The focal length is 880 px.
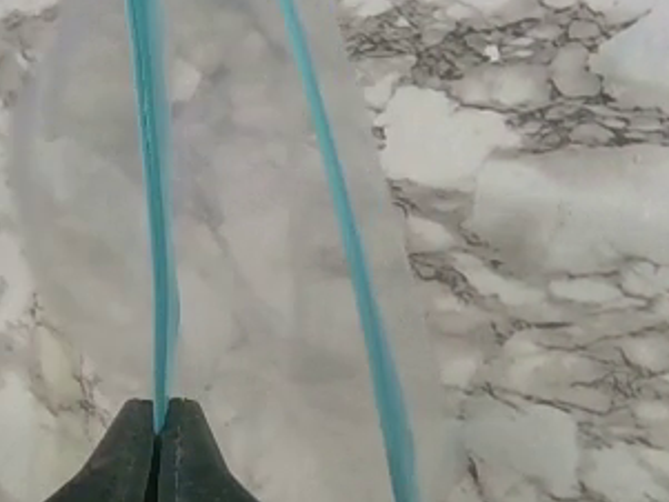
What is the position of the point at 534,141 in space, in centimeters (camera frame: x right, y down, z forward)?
(7.5, -4.1, 35.0)

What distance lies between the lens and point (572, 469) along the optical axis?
0.304 metres

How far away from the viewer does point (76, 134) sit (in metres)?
0.505

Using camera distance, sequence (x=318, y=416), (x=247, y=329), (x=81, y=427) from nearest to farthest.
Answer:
(x=318, y=416)
(x=247, y=329)
(x=81, y=427)

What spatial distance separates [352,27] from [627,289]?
0.179 meters

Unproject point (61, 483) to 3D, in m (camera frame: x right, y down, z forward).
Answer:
(-0.140, 0.119, 0.427)

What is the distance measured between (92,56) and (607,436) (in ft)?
1.204

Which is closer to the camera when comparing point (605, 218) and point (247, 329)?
point (605, 218)

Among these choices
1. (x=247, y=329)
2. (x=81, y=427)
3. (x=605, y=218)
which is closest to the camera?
(x=605, y=218)

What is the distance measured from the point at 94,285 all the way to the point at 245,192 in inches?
4.10

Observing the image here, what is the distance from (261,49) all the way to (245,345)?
15.2 centimetres

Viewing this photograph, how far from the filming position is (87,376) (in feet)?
1.440

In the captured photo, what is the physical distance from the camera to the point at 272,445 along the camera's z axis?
36.8 cm

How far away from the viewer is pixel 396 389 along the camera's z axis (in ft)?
1.138

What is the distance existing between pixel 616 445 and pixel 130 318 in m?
0.241

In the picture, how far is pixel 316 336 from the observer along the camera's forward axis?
37.4 centimetres

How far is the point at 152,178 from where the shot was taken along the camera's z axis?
456mm

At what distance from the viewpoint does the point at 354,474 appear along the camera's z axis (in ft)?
1.132

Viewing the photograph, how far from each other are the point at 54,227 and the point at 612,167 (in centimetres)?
30.4

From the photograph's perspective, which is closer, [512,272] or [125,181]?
[512,272]

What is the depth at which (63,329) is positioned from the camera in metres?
0.460

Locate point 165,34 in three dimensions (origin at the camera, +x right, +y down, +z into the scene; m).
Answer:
(-0.095, -0.121, 0.486)

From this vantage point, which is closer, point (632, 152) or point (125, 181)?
point (632, 152)
